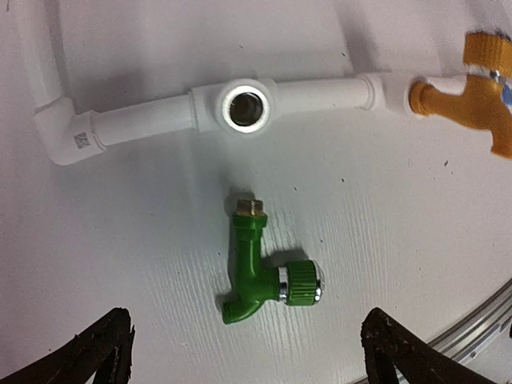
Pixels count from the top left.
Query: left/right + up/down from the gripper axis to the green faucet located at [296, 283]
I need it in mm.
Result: 35 mm right, then 64 mm down
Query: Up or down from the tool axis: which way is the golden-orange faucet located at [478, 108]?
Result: up
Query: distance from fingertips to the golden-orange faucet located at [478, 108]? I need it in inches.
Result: 7.3 in
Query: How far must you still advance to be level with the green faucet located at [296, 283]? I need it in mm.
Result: 85 mm
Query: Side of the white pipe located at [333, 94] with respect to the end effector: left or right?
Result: right
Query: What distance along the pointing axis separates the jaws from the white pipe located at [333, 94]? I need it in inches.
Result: 6.2 in
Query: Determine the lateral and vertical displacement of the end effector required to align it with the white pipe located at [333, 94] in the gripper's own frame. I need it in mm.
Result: 68 mm right, then 67 mm up
